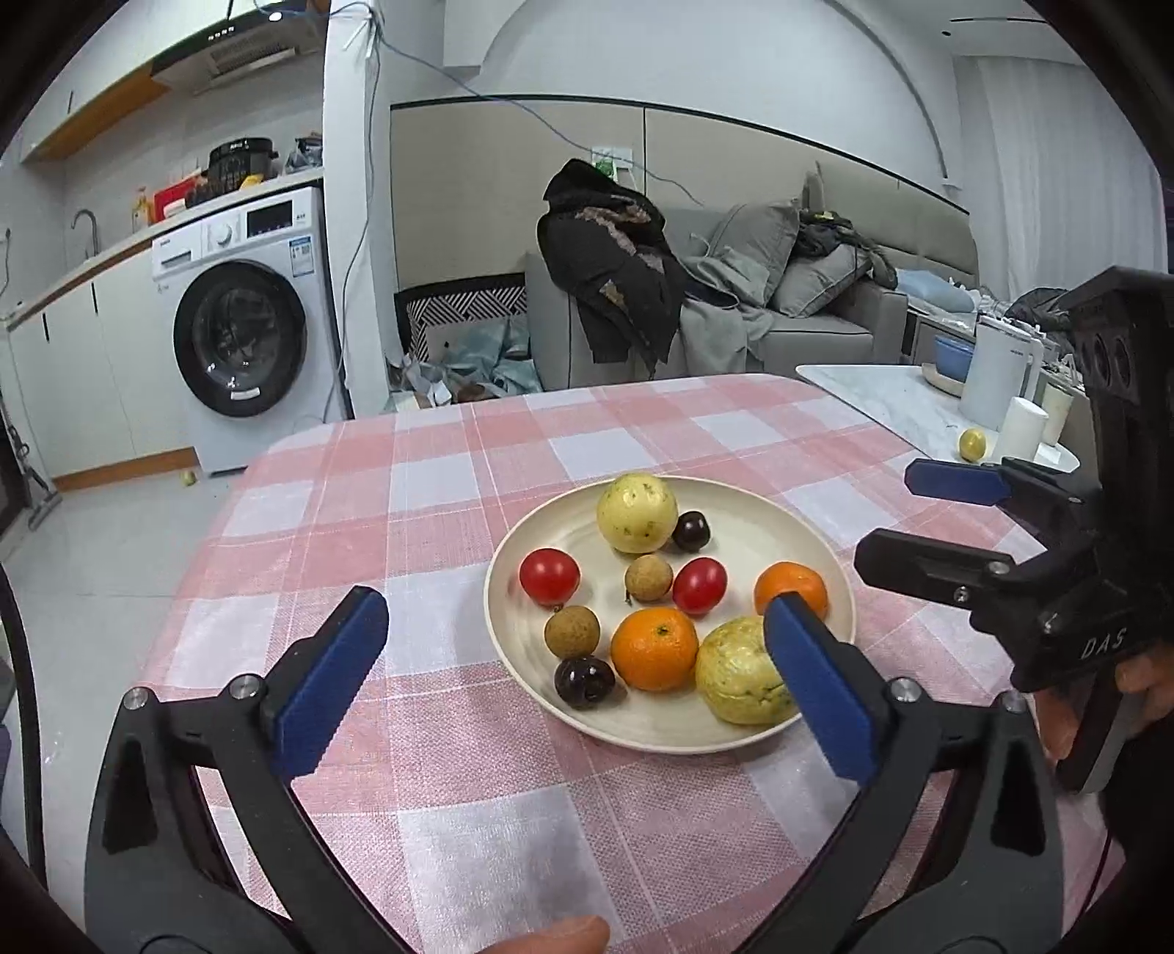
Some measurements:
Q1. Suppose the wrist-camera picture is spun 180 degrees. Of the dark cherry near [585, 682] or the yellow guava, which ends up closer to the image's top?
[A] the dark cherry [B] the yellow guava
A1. A

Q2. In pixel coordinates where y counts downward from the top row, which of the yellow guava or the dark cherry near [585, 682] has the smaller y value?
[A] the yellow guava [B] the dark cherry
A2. A

